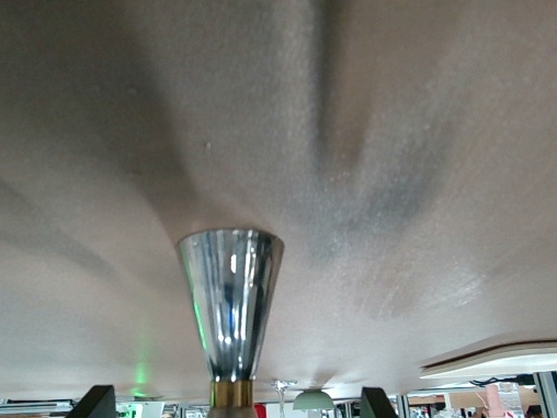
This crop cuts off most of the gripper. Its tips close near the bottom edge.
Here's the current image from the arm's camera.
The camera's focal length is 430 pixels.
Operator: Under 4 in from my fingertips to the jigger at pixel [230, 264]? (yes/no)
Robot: yes
